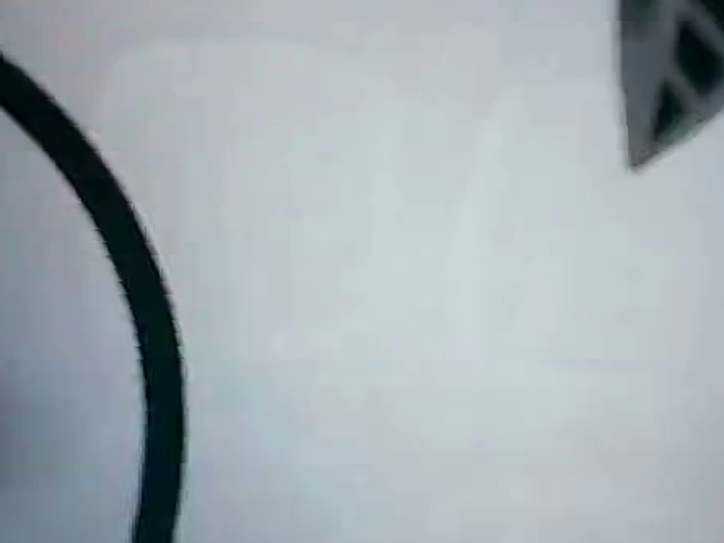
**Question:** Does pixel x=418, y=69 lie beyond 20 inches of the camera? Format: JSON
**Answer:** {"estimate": false}

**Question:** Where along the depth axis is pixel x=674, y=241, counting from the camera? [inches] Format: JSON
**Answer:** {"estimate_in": 11.1}

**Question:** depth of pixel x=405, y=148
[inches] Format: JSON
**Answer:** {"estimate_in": 10.9}

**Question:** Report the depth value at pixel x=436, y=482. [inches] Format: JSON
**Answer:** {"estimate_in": 10.8}

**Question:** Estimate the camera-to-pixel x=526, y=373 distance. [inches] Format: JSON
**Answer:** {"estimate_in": 10.9}

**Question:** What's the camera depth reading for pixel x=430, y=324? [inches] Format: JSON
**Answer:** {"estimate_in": 10.9}

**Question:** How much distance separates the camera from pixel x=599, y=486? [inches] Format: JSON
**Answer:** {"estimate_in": 10.9}

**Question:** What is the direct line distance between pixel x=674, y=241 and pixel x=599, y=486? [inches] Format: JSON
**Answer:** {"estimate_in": 3.8}

